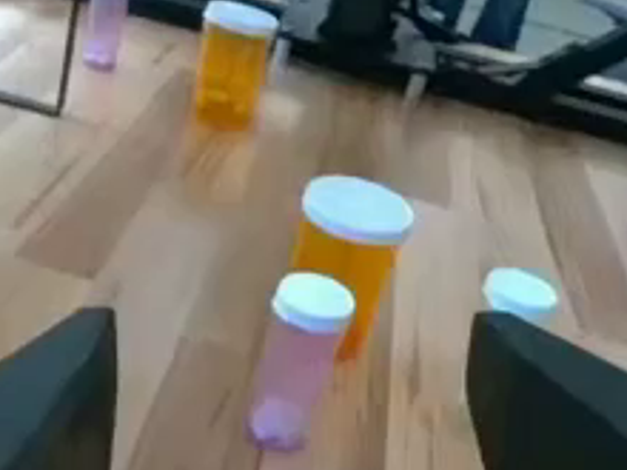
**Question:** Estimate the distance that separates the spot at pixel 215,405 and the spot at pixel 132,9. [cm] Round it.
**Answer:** about 46 cm

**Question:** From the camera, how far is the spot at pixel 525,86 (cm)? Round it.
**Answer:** about 73 cm

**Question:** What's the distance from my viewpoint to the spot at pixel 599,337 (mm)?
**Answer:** about 468 mm

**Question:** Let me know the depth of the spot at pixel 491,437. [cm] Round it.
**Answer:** about 10 cm

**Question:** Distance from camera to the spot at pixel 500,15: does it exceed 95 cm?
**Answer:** nope

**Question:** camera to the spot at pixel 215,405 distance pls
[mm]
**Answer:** about 350 mm

